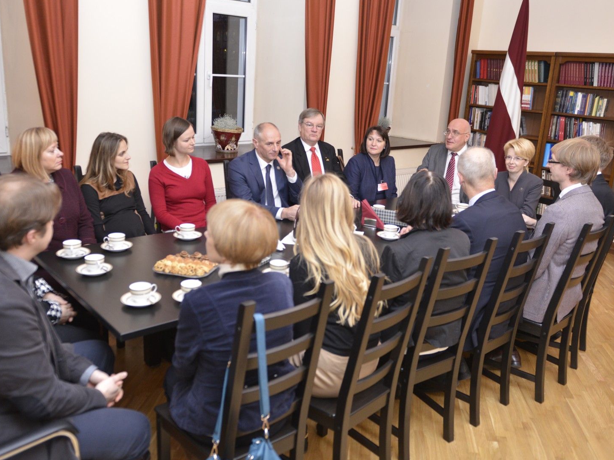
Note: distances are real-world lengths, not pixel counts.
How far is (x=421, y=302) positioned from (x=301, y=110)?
10.9ft

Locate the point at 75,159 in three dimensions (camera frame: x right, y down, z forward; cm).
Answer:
(-160, -49, 370)

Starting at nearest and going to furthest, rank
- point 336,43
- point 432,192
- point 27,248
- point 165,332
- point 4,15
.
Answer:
point 27,248 < point 432,192 < point 165,332 < point 4,15 < point 336,43

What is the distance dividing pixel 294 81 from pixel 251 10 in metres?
0.77

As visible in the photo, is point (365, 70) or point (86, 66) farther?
point (365, 70)

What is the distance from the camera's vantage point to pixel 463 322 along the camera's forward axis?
241 cm

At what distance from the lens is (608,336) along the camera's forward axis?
3.77m

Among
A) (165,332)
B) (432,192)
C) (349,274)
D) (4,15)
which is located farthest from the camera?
(4,15)

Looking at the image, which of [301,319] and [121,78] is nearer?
[301,319]

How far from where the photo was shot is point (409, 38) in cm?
647

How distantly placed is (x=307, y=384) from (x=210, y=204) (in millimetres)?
2131

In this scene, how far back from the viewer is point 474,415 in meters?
2.67

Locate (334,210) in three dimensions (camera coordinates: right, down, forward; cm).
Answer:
(10, -7, 189)

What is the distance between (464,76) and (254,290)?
551 centimetres

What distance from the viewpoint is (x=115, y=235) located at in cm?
259

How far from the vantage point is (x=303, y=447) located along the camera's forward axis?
6.26ft

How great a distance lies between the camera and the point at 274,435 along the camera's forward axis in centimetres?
180

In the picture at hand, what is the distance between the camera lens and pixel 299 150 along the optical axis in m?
4.13

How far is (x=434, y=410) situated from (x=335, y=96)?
133 inches

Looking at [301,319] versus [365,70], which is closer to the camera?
[301,319]

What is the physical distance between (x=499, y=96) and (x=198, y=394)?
4.87 m

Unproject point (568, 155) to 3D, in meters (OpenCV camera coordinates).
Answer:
(1.40, -0.40, 2.87)

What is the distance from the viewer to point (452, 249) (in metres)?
2.30
